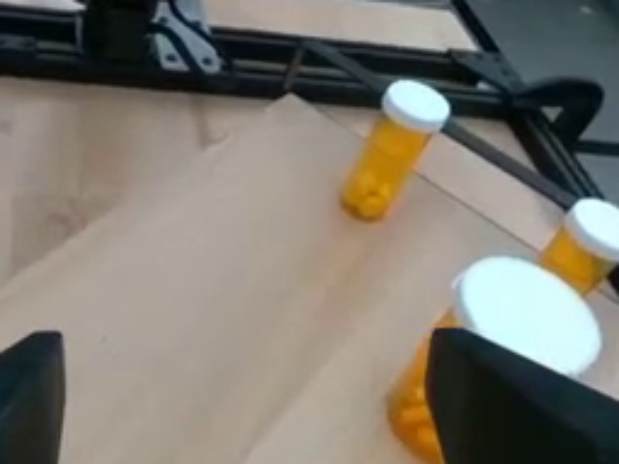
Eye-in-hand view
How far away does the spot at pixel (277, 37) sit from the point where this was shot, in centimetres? 70 cm
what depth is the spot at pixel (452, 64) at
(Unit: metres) 0.76 m
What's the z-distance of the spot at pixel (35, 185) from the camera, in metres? 0.51 m
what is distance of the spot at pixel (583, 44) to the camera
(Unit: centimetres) 297 cm
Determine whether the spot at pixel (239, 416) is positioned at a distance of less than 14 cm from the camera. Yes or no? No
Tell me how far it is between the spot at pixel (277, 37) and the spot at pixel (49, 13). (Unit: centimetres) 20 cm
